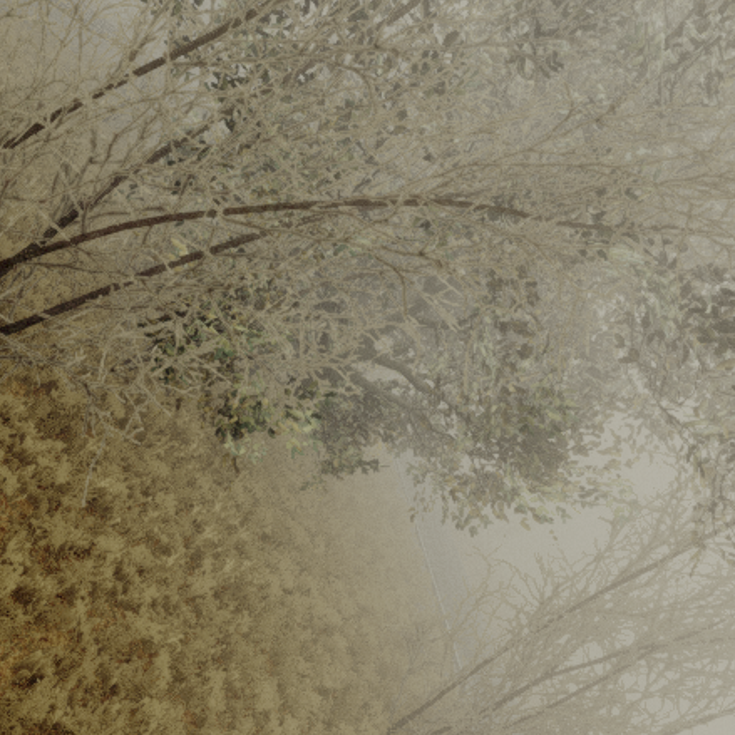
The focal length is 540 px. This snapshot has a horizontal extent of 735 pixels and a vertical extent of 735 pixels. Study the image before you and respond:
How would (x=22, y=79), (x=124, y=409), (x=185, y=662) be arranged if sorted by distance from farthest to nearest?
1. (x=22, y=79)
2. (x=124, y=409)
3. (x=185, y=662)

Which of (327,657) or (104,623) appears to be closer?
(104,623)

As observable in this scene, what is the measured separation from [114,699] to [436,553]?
2481cm

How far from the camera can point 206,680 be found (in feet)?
25.1

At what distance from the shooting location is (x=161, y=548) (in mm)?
8736

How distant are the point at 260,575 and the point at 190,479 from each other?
2.26 meters

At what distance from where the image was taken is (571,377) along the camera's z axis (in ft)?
47.4

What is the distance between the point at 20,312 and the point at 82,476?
10.7 ft

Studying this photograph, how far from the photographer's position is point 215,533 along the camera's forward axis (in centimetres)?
946

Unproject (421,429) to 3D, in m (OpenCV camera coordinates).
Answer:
(1.35, 1.66, 14.75)

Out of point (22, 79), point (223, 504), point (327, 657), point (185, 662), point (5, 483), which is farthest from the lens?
point (22, 79)

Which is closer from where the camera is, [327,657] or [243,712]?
[243,712]

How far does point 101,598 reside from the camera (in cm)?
695

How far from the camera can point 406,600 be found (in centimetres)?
1881

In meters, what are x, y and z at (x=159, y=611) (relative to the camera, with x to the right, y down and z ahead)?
(-3.13, 3.63, 7.77)

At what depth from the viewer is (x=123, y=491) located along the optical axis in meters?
8.12

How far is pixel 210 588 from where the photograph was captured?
9.31 metres

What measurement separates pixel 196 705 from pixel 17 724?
3.17 meters

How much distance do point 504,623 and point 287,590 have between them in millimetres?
29380

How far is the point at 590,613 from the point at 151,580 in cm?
999

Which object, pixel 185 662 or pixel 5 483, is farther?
pixel 185 662
